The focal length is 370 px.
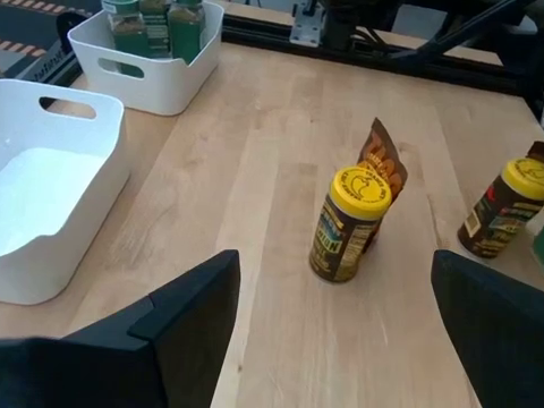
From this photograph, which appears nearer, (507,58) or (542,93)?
(542,93)

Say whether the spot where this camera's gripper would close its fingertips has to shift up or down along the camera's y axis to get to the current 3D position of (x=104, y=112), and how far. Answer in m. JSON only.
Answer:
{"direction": "up", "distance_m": 0.112}

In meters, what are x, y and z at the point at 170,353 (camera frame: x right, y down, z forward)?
(-0.017, 0.026, 0.064)

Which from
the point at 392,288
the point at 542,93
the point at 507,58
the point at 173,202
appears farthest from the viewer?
the point at 507,58

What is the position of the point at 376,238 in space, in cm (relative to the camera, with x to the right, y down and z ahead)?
(11.3, 3.7, 38.8)

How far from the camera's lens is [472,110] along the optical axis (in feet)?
1.941

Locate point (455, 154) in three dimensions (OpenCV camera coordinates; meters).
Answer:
(0.261, -0.070, 0.504)

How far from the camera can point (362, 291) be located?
0.344 m

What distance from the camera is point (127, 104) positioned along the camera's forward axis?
495mm

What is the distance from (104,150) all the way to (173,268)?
0.549 feet

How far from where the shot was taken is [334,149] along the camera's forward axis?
0.485 metres

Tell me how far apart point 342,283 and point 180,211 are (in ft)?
0.597

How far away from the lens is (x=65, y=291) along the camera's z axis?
1.057 feet

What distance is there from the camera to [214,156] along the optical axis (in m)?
0.453

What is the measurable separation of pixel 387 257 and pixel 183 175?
0.243 metres

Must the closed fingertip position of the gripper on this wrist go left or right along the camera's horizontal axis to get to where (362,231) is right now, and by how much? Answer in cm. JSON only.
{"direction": "right", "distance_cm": 5.4}

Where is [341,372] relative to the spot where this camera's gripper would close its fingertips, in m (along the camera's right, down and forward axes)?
(0.038, 0.117, 0.184)

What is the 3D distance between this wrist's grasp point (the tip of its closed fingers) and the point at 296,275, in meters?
0.247

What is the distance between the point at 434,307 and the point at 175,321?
33.2 cm

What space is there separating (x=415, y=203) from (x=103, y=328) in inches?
16.47

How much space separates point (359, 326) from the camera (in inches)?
12.60

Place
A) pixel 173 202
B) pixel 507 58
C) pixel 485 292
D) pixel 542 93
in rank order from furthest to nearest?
pixel 507 58, pixel 542 93, pixel 173 202, pixel 485 292

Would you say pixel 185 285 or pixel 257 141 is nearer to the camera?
pixel 185 285

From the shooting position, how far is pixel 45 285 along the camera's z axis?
301 millimetres

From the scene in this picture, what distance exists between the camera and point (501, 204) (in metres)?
0.334

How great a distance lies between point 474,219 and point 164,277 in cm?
31.6

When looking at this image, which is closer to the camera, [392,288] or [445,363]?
[445,363]
